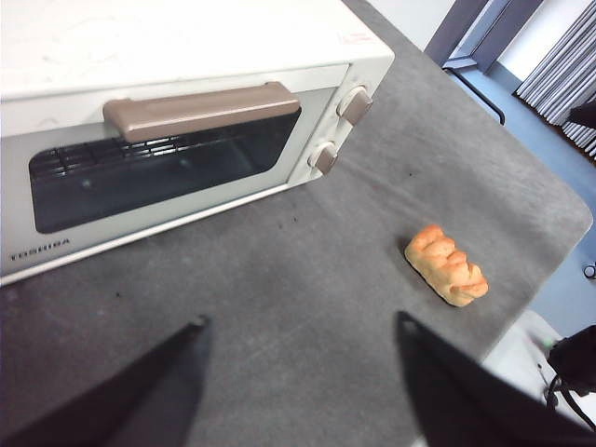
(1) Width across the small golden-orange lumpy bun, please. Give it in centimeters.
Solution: 6
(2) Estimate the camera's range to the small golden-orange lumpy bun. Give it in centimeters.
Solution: 51
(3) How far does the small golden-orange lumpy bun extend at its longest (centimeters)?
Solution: 10
